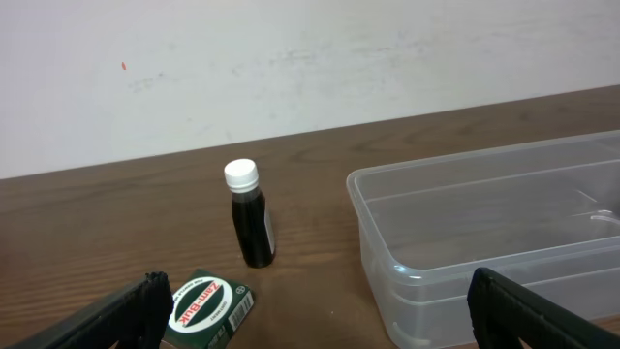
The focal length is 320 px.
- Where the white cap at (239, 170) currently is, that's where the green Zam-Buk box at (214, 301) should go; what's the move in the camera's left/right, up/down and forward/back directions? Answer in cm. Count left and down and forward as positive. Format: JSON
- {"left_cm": -1.8, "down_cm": -11.8, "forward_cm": 1.9}
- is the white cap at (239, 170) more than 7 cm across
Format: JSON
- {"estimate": false}
